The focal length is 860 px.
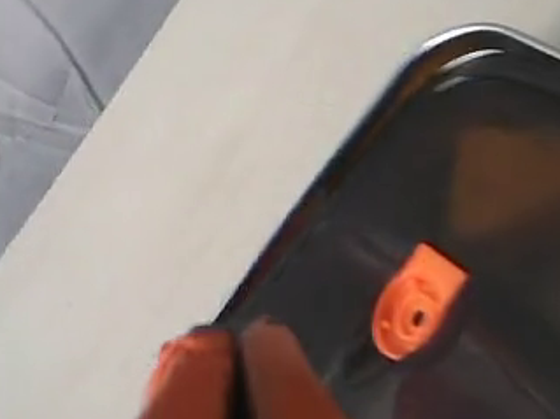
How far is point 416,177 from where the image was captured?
336 mm

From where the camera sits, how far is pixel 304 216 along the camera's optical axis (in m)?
0.358

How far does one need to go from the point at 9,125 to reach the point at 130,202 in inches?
7.84

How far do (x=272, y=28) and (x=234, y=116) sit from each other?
0.061 metres

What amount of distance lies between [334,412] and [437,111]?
260 millimetres

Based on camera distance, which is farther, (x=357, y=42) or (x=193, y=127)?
(x=193, y=127)

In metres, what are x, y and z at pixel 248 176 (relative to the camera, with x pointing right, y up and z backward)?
(-0.018, 0.019, -0.498)

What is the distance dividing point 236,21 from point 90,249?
18.8cm

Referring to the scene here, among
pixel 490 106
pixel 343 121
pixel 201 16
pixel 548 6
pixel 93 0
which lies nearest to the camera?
pixel 490 106

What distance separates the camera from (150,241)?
0.548m

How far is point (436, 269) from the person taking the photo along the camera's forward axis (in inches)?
12.22

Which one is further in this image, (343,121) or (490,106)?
(343,121)

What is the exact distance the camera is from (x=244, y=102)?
0.530 metres

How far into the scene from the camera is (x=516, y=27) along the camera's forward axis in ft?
1.296

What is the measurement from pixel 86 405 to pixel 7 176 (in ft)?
0.941

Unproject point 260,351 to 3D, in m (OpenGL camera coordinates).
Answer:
(-0.002, -0.017, -0.107)

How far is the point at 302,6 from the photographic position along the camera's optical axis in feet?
1.720

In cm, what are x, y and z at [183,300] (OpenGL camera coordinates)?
(-5.6, -5.2, -49.7)

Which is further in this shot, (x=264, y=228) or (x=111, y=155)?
(x=111, y=155)

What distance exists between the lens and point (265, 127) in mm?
504

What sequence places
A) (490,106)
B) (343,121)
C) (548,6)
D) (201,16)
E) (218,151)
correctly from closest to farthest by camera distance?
(490,106) → (548,6) → (343,121) → (218,151) → (201,16)

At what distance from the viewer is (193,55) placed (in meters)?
0.600

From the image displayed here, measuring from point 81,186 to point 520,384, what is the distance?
1.453 feet
